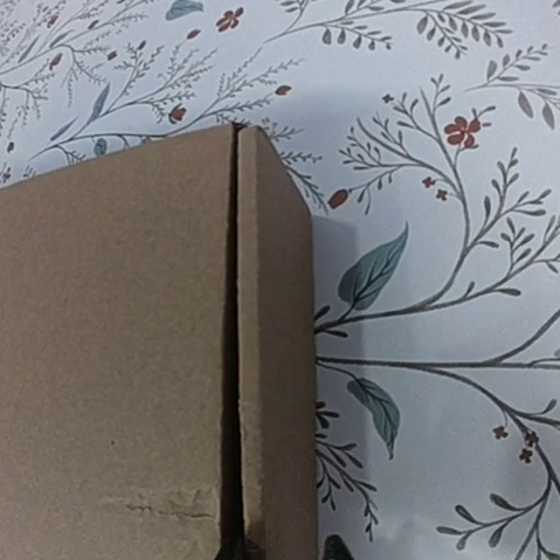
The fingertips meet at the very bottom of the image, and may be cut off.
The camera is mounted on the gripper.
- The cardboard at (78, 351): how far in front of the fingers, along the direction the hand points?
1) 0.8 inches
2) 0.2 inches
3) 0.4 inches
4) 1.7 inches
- 4)
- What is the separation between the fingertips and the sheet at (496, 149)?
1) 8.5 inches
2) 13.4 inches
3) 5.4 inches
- 3)
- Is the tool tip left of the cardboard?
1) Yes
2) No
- 2)
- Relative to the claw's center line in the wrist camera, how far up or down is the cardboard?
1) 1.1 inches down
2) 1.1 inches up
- 2)
